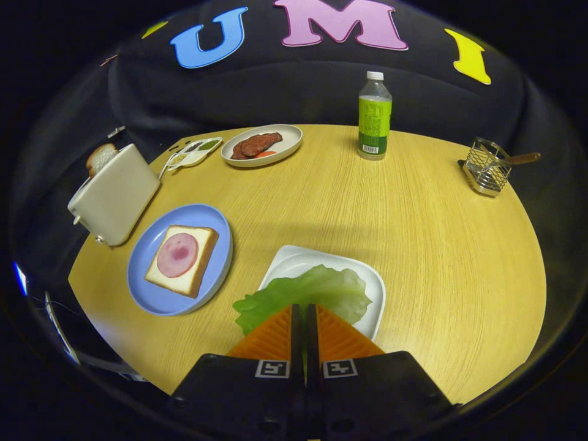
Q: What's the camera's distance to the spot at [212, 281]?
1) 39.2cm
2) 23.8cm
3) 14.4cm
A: 2
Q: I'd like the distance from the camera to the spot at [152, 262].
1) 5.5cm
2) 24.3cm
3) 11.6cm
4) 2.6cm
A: 2
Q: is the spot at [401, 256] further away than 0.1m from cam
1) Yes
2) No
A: 1
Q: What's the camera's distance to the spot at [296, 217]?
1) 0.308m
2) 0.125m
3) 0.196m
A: 1
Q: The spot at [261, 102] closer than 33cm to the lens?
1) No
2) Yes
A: 1
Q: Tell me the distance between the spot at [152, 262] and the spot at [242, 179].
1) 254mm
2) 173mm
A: 1
